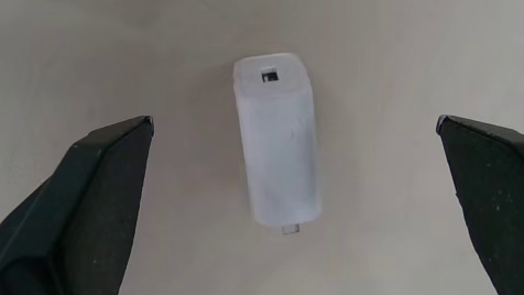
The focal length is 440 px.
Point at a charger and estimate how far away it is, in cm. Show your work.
Position in the image: (279, 143)
Endpoints: (242, 148), (315, 138)
Size in the image = √((315 − 242)² + (148 − 138)²) = 74 px
Real size ≈ 2.2 cm
Distance = focal length × real size / size in the image = 440 × 2.2 / 74 = 13.1 cm
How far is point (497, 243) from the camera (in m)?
0.081
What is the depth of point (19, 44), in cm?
14.9
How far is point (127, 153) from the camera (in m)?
0.085
